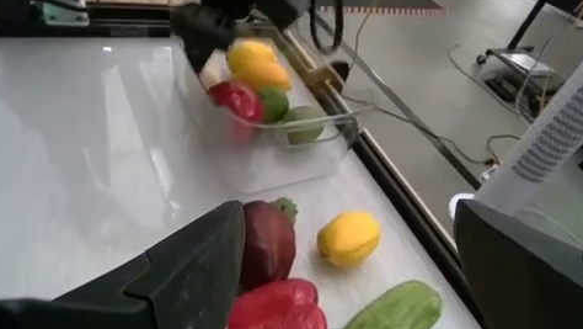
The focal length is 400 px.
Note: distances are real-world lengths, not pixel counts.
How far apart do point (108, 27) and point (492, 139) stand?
236.4 centimetres

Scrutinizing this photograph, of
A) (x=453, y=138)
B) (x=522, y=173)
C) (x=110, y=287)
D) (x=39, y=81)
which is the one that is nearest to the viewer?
(x=110, y=287)

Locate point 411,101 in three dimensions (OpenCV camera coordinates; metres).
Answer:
(0.784, -0.408, 2.531)

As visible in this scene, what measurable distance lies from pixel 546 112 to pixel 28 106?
153.8cm

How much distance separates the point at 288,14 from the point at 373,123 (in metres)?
1.925

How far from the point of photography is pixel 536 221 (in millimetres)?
1894

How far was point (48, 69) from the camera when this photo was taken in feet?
1.746

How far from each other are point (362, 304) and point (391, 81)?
97.39 inches

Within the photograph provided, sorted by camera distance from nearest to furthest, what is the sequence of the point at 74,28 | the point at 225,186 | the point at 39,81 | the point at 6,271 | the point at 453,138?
the point at 6,271 < the point at 225,186 < the point at 39,81 < the point at 74,28 < the point at 453,138

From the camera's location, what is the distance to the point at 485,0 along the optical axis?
453.6 cm

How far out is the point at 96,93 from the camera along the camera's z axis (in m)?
0.519

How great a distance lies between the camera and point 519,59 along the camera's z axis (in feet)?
9.998

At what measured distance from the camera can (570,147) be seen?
1.359 metres

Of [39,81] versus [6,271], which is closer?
[6,271]

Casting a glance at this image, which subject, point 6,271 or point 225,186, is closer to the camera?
point 6,271

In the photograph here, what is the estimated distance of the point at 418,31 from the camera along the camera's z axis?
3445mm

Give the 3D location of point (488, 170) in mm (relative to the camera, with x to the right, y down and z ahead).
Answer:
(1109, 35, 2160)

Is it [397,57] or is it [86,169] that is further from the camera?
[397,57]

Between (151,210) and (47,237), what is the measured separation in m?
0.090

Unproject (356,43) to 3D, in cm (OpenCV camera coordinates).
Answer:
(49.6, -91.9, 297.1)

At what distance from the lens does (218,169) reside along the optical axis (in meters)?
0.465

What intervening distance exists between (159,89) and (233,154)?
191mm

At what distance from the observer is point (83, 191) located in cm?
40.6
